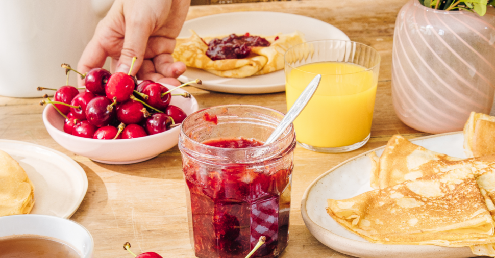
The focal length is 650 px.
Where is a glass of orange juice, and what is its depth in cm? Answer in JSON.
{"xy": [333, 94], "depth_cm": 53.7}
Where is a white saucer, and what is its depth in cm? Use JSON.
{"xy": [253, 28], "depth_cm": 82.7}
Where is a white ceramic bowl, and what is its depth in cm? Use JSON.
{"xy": [119, 145], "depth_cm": 51.8}
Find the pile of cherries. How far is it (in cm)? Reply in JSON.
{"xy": [116, 106], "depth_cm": 54.1}
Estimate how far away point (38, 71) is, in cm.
64.4
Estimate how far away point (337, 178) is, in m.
0.502
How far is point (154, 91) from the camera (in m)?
0.543
